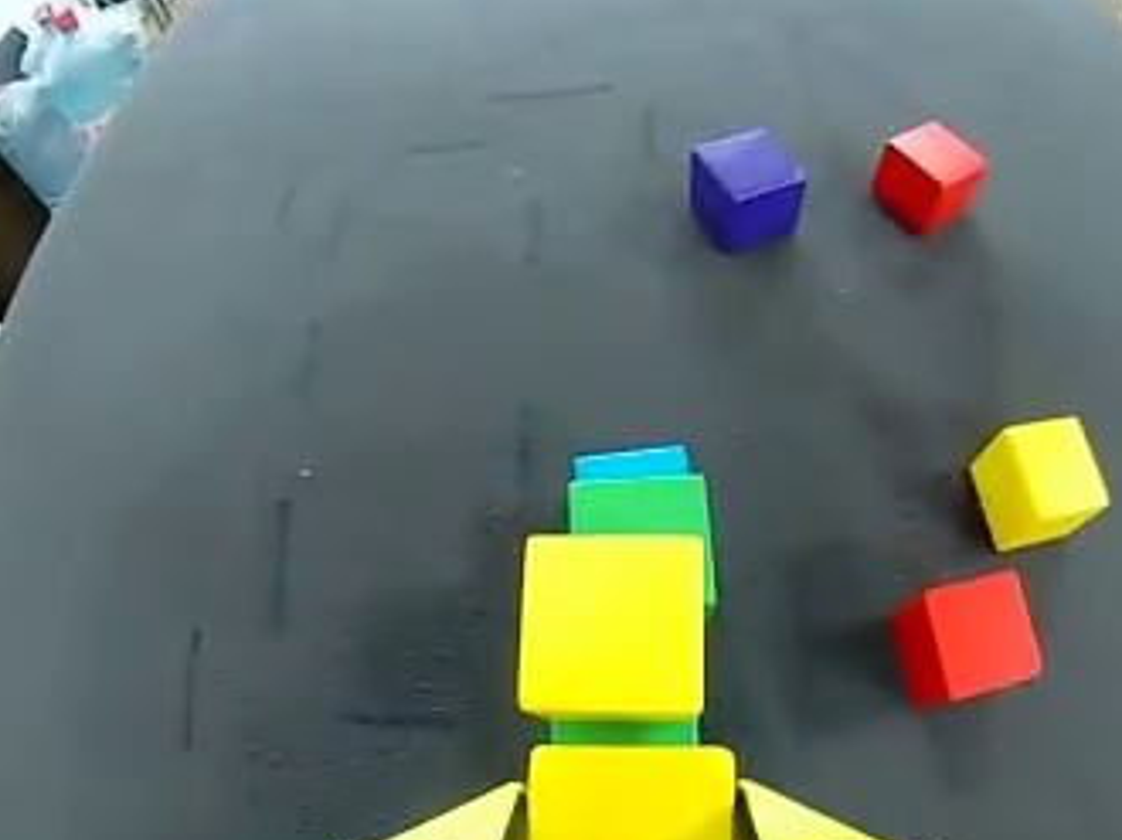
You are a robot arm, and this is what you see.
* **the stacked yellow cube grip opening:** 3 cm
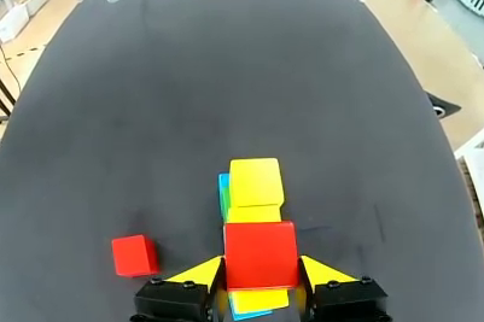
* **the red cube grip opening:** 3 cm
